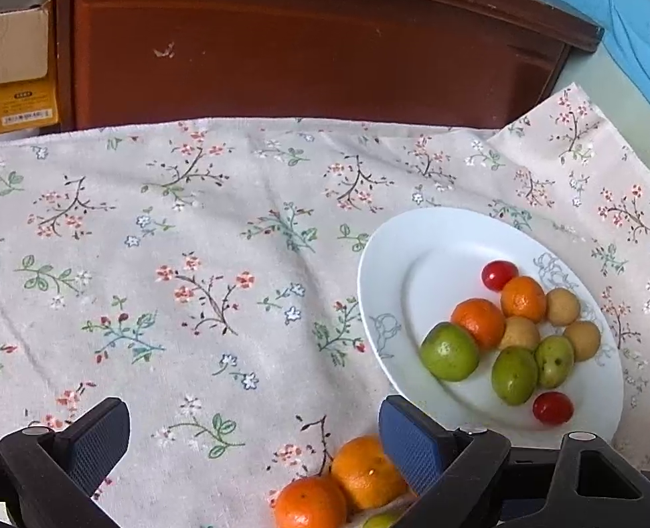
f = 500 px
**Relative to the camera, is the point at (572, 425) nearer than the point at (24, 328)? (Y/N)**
N

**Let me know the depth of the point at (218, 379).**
Roughly 239 mm

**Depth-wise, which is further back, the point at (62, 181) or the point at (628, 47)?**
The point at (628, 47)

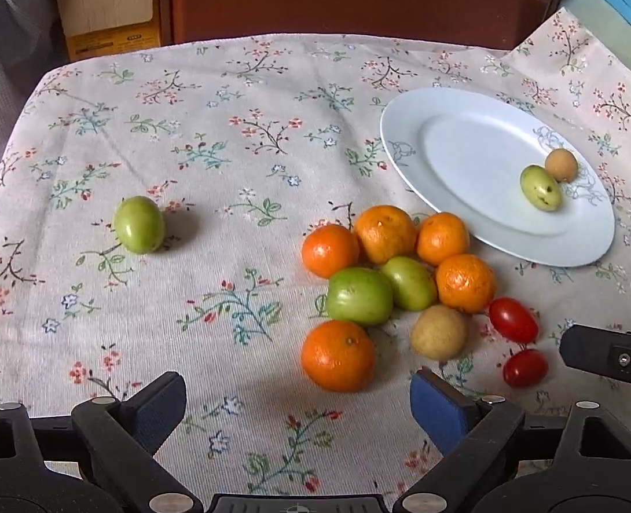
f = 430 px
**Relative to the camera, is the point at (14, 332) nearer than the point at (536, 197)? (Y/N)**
Y

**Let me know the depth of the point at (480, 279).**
Roughly 211 mm

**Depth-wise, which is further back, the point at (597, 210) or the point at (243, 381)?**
The point at (597, 210)

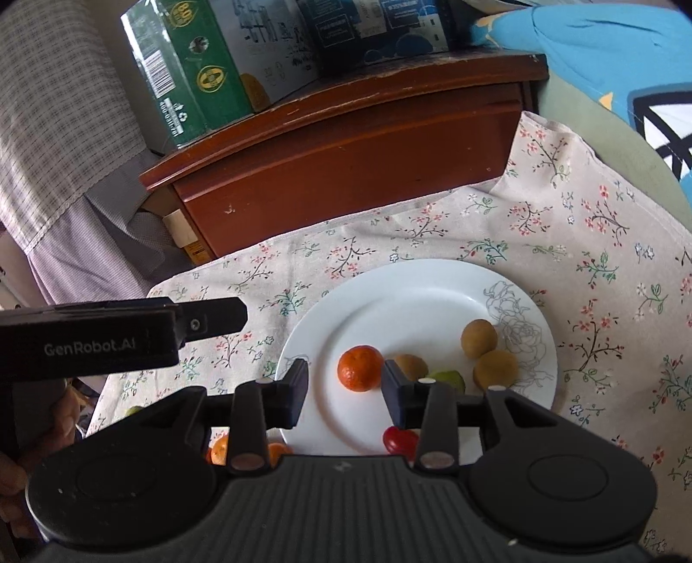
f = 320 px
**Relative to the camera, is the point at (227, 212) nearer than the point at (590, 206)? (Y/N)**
N

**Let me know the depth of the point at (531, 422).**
Roughly 68 mm

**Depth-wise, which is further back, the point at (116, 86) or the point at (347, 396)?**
The point at (116, 86)

